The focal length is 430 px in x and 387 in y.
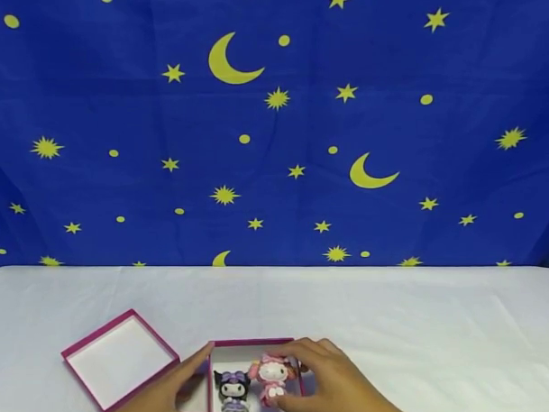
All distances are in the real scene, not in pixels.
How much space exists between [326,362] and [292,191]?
28.4cm

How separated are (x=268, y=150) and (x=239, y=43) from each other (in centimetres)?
17.5

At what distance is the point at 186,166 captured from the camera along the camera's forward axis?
62.1 cm

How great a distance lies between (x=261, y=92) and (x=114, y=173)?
0.253 metres

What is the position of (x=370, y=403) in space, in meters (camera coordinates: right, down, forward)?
(0.098, 0.229, 0.466)

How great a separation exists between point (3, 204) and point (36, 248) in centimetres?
11.4

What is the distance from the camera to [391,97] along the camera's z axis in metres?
0.578

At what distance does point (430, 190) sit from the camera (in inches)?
26.33

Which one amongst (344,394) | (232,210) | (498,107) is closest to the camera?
(344,394)

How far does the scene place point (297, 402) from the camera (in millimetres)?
487

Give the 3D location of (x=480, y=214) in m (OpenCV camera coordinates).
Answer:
(0.319, 0.014, 0.719)

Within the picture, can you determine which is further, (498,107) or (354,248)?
(354,248)

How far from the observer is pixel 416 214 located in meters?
0.702

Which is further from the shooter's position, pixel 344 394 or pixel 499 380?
pixel 499 380

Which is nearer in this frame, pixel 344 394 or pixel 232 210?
pixel 344 394

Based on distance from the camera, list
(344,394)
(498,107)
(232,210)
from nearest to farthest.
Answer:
(344,394), (498,107), (232,210)

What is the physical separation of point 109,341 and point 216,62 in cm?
46.0

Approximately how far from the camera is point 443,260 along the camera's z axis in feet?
2.567

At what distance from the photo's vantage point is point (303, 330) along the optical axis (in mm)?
658

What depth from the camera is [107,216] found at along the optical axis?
0.661m

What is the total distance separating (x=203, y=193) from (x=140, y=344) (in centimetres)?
26.5

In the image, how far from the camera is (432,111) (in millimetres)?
593

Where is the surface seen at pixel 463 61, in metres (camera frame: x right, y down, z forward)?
(0.226, -0.197, 0.551)
